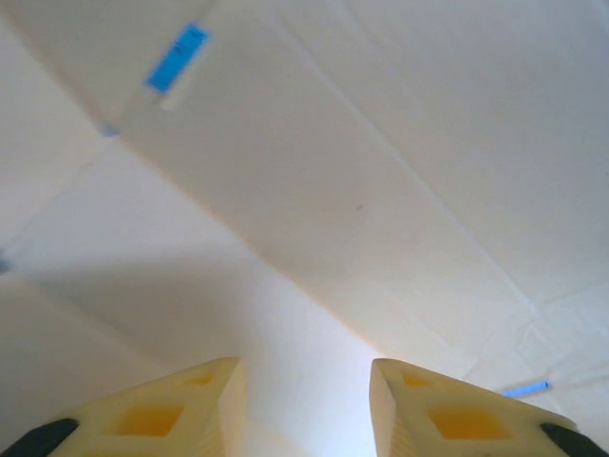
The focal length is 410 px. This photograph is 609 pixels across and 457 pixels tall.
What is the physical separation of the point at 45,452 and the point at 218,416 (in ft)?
0.08

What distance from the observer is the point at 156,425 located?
7.1cm

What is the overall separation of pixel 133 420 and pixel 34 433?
0.01m

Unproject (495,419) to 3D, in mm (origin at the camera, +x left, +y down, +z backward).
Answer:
(-31, 31, -66)

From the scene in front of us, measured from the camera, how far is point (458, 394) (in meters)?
0.07

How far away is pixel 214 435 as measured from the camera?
0.218 ft

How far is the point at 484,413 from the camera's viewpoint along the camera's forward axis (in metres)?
0.07

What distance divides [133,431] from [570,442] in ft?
0.22

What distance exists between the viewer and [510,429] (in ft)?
0.20

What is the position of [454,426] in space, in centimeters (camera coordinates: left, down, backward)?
(-2.6, 3.5, -7.1)

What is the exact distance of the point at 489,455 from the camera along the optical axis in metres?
0.06

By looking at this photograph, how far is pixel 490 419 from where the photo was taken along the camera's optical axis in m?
0.07

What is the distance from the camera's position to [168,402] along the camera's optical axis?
7.0cm

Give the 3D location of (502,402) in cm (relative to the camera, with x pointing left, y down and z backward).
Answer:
(-3.4, 3.0, -6.9)

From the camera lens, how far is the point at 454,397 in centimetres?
7.1
